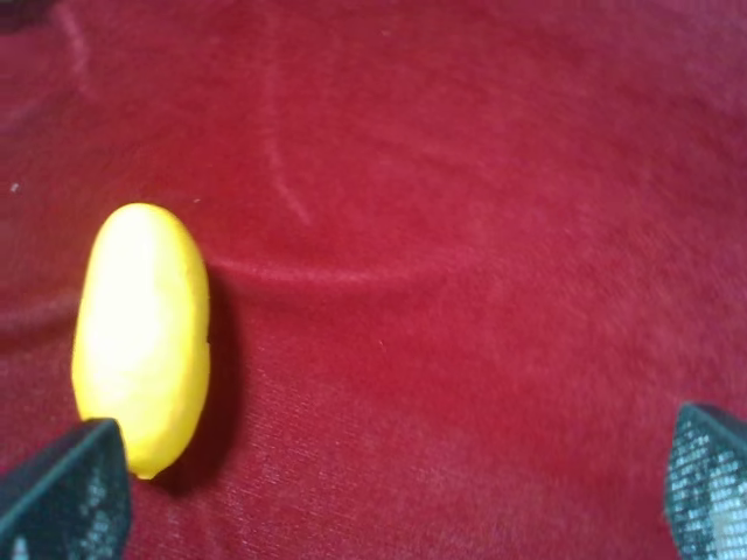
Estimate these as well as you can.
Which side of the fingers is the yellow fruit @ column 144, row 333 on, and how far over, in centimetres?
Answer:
Left: 10.1 centimetres.
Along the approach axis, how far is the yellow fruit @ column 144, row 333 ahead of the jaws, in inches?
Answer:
Approx. 6.7 inches.
